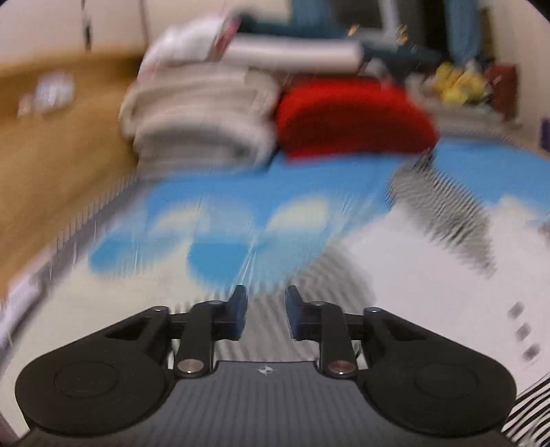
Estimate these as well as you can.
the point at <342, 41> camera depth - 800 mm
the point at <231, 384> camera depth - 53 mm
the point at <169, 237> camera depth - 457 mm
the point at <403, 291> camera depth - 292 mm
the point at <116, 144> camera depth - 786 mm
